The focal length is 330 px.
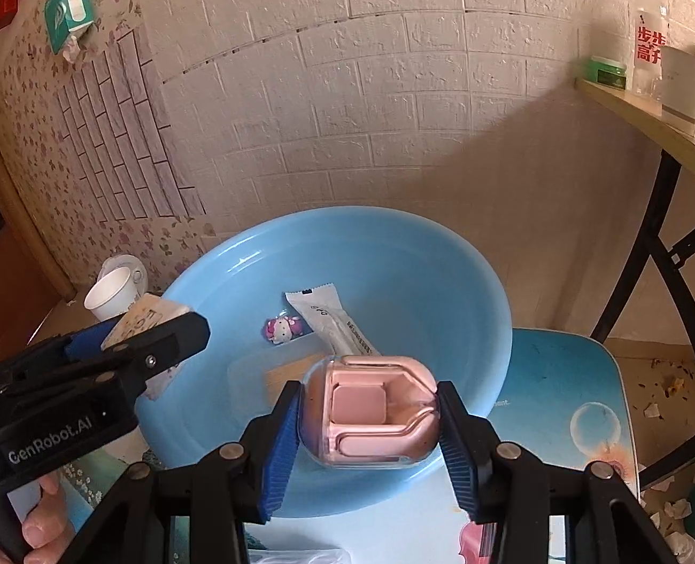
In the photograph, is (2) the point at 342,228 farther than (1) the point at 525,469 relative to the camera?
Yes

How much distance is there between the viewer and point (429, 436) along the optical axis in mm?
92

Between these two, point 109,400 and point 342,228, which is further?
point 342,228

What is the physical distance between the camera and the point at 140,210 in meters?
0.958

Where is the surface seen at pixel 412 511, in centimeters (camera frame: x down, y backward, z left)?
(15.4, -17.7, -4.2)

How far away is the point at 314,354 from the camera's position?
279 mm

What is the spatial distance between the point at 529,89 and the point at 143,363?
2.084 feet

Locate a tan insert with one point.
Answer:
(271, 380)

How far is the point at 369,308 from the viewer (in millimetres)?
313

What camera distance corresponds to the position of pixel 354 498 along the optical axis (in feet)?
0.371

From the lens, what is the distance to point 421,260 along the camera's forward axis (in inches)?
10.40

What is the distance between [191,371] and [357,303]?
0.550 ft

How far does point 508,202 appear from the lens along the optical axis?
59.8 cm

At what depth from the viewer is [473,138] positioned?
1.769 feet

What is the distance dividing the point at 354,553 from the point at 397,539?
0.031 meters

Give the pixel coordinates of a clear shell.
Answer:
(370, 414)

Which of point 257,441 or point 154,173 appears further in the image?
point 154,173

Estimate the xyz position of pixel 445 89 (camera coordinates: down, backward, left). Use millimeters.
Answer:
(-349, -495, -168)

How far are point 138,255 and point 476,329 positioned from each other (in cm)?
134.5
